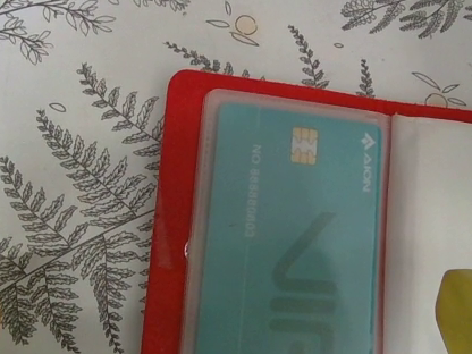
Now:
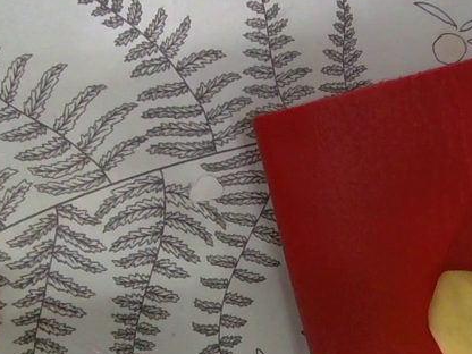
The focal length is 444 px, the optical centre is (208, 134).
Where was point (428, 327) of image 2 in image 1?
moved
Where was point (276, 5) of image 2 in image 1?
[321, 71]
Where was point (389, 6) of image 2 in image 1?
[395, 74]
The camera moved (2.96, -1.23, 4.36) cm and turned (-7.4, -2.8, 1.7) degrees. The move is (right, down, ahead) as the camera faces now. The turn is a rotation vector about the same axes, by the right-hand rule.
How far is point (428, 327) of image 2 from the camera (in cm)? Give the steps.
Match in image 1: it moved, so can't triangulate
Estimated depth ≈ 9.3 cm
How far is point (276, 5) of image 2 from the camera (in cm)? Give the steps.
Match in image 1: (321, 71)
Lens distortion: small
Corrected for the turn = (321, 71) rotated by (7.4, 2.8, -1.7) degrees = (345, 6)
Parallax in x = 345 - 276 = 69 px
Pixels from centre = 345 - 208 = 137 px
Depth = (focal length * move right - pixels from centre * move ahead) / parallax = (444 * 2.96 - 137 * 4.36) / 69 = (1314.24 - 597.32) / 69 = 716.92 / 69 = 10.4 cm
